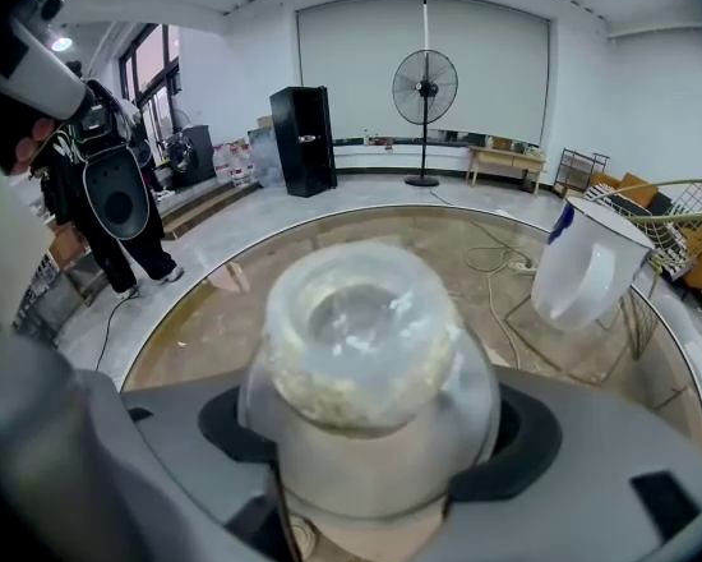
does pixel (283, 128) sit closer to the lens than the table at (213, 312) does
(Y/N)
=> N
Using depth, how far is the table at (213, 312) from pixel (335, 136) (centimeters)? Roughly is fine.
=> The table at (213, 312) and pixel (335, 136) sit about 308cm from each other.
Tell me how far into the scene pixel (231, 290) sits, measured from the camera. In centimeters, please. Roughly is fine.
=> Pixel (231, 290) appears at a camera distance of 24cm.
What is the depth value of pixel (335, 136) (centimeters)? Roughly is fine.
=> Along the camera's viewing axis, pixel (335, 136) is 241cm out.
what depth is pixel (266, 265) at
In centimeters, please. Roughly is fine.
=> The z-distance from the camera to pixel (266, 265) is 27cm.
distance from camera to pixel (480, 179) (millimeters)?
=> The range from the camera to pixel (480, 179) is 2136mm.
